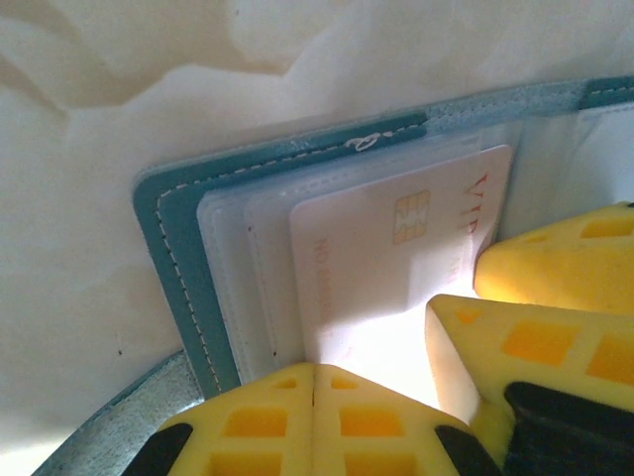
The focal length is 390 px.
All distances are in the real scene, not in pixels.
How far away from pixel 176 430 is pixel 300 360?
3.3 centimetres

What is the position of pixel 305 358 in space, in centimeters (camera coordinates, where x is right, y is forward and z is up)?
(-0.1, 9.0, -2.7)

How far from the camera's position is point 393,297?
9.2 cm

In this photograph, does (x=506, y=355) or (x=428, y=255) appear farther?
(x=428, y=255)

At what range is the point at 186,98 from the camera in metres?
0.062

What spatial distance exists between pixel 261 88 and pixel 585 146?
8.6 cm

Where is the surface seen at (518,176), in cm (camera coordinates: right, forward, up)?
(5.0, 9.3, 1.6)

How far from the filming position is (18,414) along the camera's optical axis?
0.077m

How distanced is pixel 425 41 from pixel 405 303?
5.8 cm

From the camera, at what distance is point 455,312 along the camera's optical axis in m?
0.077

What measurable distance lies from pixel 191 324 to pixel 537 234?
0.276 feet

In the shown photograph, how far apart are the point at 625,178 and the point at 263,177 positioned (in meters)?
0.111

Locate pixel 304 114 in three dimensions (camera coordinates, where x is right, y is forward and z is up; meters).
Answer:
(-0.001, 0.071, 0.023)

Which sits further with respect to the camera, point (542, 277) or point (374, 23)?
point (542, 277)

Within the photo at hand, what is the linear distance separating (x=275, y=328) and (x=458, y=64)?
66 mm

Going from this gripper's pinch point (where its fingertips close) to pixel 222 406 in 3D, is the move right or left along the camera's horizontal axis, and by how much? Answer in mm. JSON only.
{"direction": "left", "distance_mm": 17}

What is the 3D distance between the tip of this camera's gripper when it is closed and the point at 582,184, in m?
0.090

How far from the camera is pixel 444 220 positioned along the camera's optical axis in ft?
0.287

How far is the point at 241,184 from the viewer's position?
6.8 centimetres

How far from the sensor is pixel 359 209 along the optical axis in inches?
2.99

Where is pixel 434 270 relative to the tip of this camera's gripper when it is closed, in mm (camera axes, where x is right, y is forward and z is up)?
(29, 1, 27)

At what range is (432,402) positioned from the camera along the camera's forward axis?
122 mm

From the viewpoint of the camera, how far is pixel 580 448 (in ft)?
0.153

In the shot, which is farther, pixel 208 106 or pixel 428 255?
pixel 428 255
